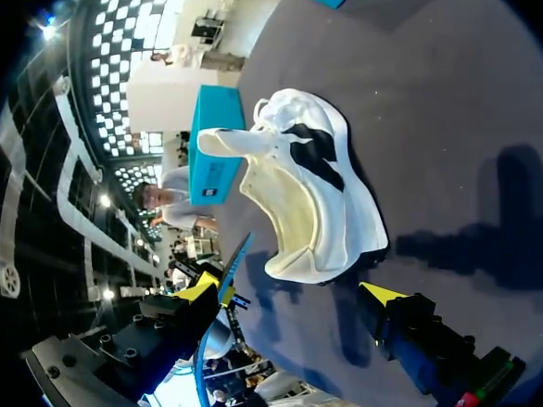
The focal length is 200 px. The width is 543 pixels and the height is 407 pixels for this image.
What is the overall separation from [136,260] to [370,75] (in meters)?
8.053

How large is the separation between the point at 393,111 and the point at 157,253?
793.9cm

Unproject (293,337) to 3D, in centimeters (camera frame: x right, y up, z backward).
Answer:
(4.4, -30.1, -36.4)

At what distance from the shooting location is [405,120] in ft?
0.494

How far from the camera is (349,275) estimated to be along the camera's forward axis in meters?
0.229

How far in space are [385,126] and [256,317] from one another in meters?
0.640

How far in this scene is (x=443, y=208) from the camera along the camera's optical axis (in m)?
0.124

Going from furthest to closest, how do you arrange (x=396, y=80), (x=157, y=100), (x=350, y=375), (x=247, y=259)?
(x=157, y=100) > (x=247, y=259) > (x=350, y=375) > (x=396, y=80)

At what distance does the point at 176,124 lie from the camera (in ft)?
16.901

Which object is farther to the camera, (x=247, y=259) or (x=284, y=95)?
(x=247, y=259)

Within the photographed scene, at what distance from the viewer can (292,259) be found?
0.152 metres

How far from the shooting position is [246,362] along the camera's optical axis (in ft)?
9.030

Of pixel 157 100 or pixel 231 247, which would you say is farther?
pixel 157 100

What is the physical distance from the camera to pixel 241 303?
0.930ft

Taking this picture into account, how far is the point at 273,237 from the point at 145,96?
584.5 centimetres

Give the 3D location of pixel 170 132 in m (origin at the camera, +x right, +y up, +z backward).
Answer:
(-3.512, 2.470, -5.742)

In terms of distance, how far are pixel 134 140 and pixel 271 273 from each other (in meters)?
7.017

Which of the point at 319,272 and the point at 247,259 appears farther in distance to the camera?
the point at 247,259

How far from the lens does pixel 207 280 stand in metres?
0.218

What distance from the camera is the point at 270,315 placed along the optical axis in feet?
1.537

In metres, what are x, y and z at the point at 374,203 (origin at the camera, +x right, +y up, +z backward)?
(0.111, 0.001, -0.190)

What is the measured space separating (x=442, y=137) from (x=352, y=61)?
0.160 m

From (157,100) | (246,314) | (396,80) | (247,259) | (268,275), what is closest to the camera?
(396,80)
